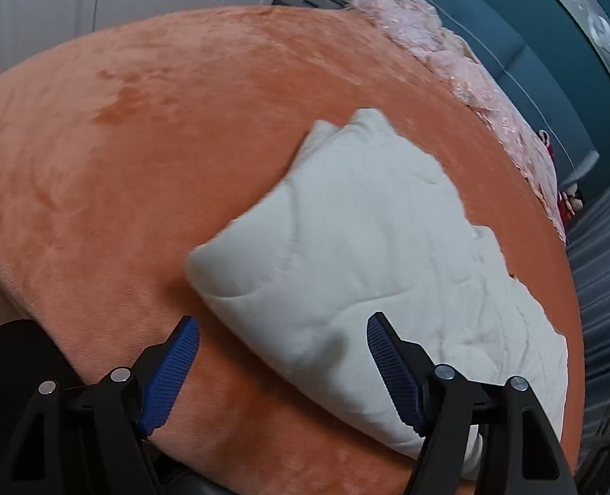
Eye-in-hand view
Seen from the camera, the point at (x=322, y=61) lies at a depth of 41.2 centimetres.
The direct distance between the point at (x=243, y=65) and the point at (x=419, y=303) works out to 32.0 centimetres.
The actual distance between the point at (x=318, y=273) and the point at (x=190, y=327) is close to 6.6 centimetres.
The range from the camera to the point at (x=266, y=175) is 22.0 centimetres.
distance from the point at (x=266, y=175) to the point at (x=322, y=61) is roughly 33.2 centimetres
